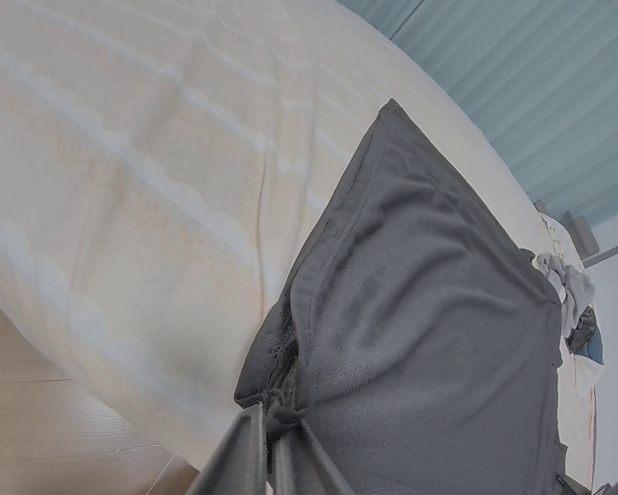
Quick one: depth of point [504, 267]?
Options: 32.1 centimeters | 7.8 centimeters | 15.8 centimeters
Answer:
32.1 centimeters
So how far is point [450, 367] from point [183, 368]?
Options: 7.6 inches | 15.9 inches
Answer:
7.6 inches
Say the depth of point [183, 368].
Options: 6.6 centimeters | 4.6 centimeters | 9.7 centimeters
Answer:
9.7 centimeters
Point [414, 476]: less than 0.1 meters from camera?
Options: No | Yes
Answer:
No
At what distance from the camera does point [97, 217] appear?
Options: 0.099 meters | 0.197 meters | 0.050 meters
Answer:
0.099 meters
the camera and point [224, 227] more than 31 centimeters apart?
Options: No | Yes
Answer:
No
